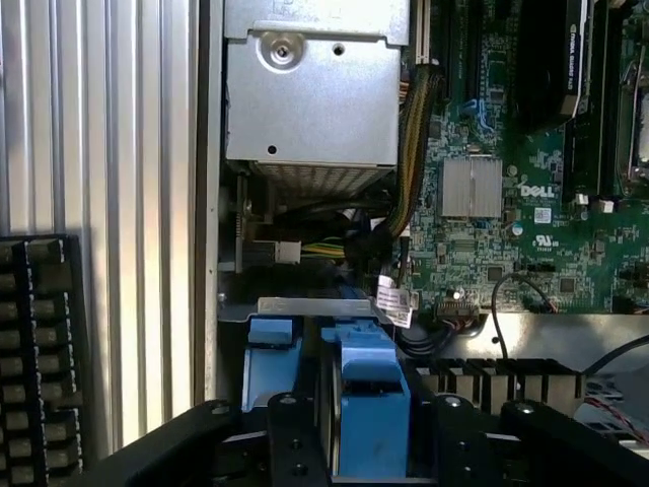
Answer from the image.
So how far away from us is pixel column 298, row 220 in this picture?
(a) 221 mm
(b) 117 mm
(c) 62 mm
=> a
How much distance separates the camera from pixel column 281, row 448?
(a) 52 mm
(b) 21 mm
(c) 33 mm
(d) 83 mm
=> d
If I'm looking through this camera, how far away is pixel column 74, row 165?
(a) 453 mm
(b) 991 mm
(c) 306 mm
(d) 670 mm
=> c
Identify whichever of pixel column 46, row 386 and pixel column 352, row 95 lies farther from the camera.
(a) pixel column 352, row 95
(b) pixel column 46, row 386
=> b
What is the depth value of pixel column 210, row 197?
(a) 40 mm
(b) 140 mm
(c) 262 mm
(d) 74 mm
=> b
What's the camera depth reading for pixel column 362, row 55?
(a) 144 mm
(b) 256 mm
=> a
